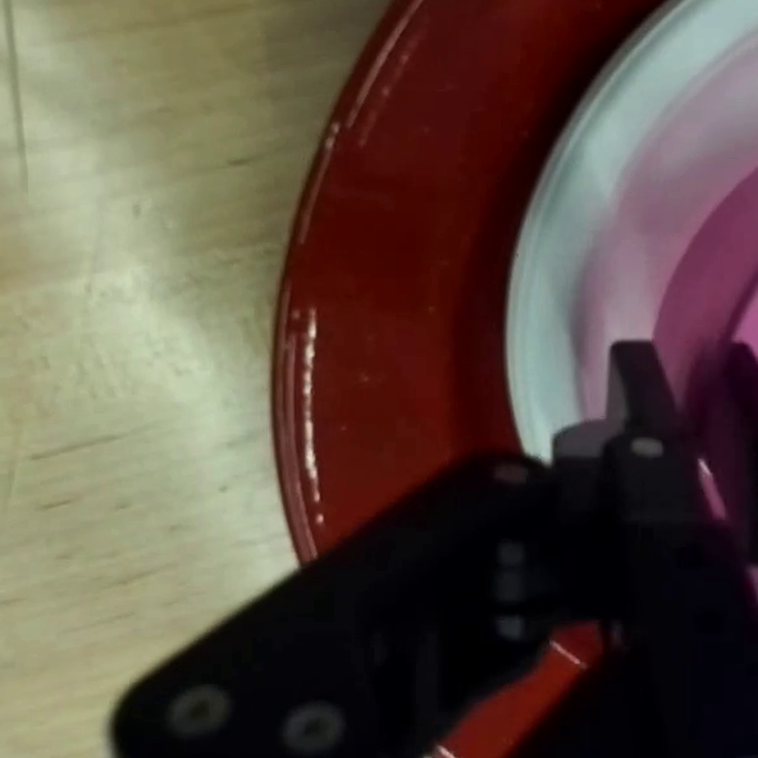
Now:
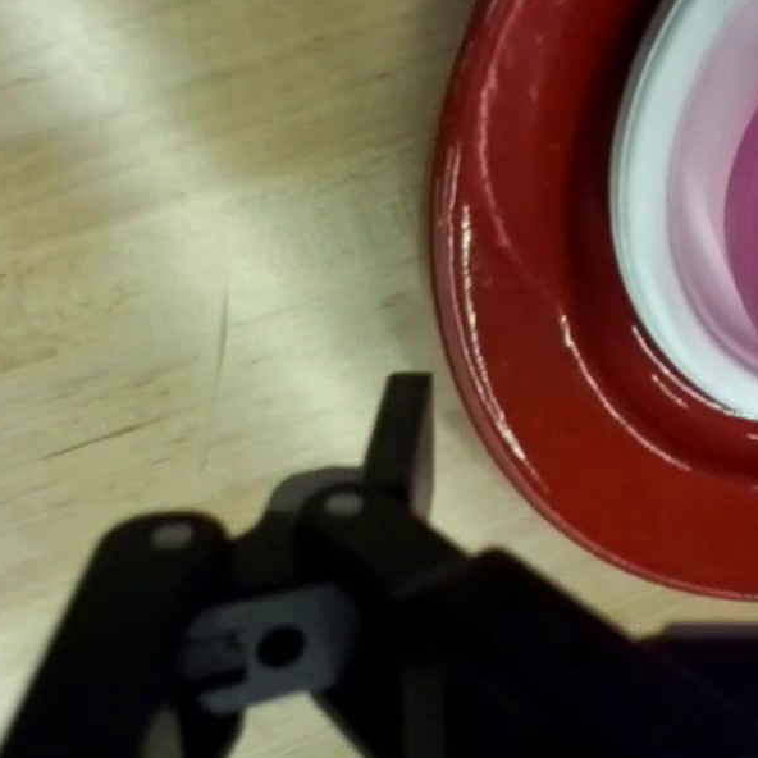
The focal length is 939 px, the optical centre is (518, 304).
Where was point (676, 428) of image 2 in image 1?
hidden
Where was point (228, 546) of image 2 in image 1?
on the gripper
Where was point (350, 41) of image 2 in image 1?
[203, 116]
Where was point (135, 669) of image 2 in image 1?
on the gripper
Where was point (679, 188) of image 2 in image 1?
[600, 324]
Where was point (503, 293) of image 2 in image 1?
[369, 438]
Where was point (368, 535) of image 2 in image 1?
on the gripper
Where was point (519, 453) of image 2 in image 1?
hidden
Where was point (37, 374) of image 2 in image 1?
out of view
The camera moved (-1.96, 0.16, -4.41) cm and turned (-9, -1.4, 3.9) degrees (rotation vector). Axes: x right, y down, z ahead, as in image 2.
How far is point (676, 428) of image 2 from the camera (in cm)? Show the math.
Match in image 1: hidden, so can't triangulate
Estimated depth ≈ 26.9 cm
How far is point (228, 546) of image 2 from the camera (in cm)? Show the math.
Match in image 1: it moves with the camera, so can't triangulate
Estimated depth ≈ 10.8 cm
